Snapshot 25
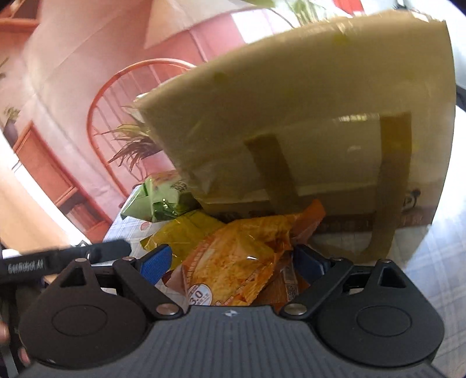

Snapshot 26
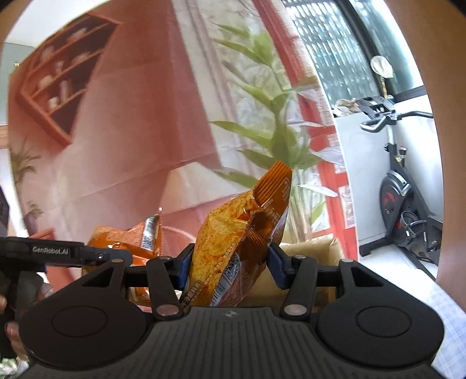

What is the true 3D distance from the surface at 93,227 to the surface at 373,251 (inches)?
66.0
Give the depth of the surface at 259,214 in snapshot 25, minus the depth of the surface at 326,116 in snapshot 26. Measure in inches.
-14.0
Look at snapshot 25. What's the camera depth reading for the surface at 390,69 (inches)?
3.7
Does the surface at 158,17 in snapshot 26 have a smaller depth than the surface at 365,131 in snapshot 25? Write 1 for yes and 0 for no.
0
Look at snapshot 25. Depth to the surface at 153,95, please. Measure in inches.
6.9
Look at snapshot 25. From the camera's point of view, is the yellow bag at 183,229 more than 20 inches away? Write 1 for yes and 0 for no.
0
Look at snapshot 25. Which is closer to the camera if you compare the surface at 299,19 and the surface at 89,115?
surface at 299,19
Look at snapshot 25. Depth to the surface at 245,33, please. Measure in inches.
16.3
